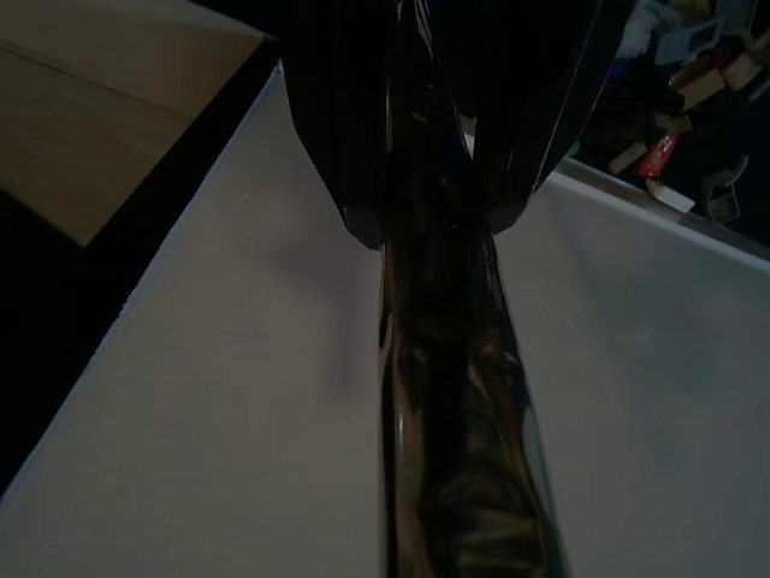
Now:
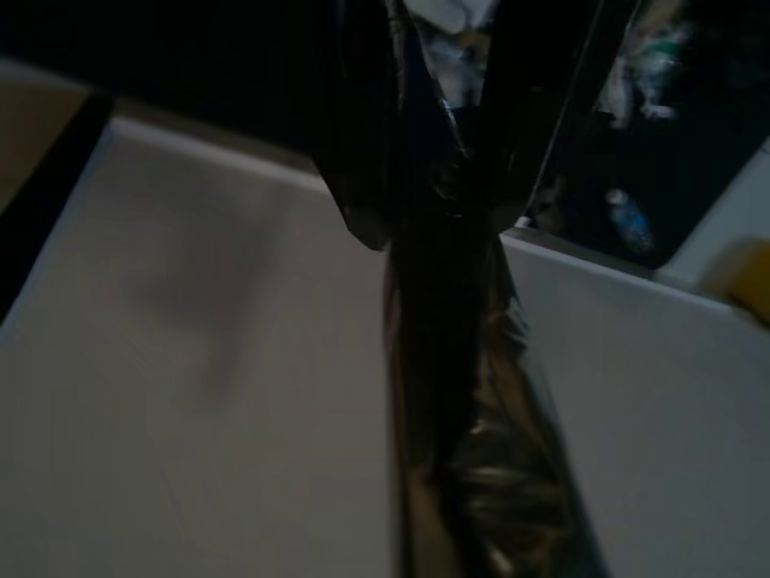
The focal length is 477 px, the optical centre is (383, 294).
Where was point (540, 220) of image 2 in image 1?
[712, 208]
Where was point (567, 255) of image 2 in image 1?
[741, 250]
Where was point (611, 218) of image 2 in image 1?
out of view
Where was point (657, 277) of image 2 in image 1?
out of view
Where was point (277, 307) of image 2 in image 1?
hidden
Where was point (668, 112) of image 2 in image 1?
out of view
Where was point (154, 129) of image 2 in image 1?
hidden
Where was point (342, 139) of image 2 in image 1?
on the gripper
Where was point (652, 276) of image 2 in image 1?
out of view
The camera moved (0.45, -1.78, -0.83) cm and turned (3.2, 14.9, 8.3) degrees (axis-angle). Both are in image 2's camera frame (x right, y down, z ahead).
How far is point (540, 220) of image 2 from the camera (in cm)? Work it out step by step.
Match in image 1: (712, 208)
Lens distortion: small
Corrected for the turn = (712, 208) rotated by (-3.2, -14.9, -8.3) degrees = (541, 212)
Parallax in y = 212 - 220 = -8 px, too small to triangulate
Estimated depth ≈ 84.7 cm
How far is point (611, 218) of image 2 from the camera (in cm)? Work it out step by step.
Match in image 1: out of view, so can't triangulate
Estimated depth ≈ 89.2 cm
